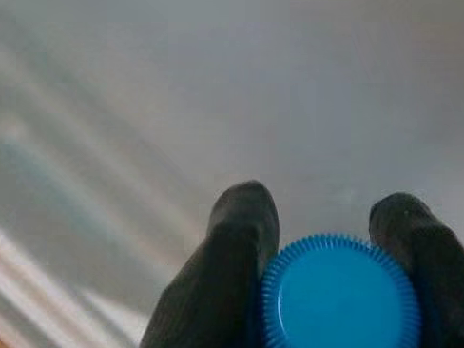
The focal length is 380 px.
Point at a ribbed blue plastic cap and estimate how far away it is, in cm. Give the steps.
Location: (340, 321)
Endpoints: (263, 326), (420, 326)
Span in pixels = 420 - 263 = 157 px
Physical span ≈ 2.7 cm
Distance = focal length · physical span / span in pixels = 380 · 2.7 / 157 = 6.5 cm
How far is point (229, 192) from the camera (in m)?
0.093
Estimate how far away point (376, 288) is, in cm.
6.7
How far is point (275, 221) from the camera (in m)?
0.092
